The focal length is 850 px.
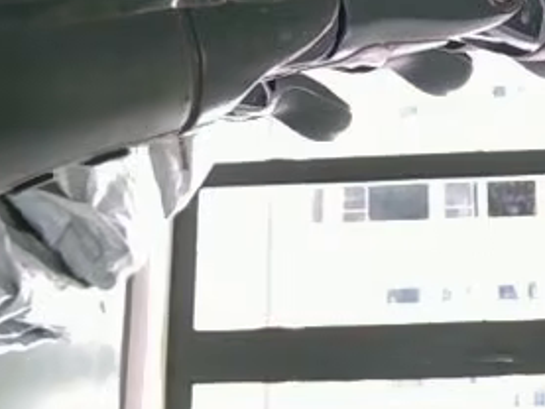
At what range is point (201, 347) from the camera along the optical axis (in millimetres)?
1990

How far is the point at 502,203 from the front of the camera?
193.5cm

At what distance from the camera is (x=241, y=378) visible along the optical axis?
1954mm

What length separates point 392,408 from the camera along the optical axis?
1876 millimetres
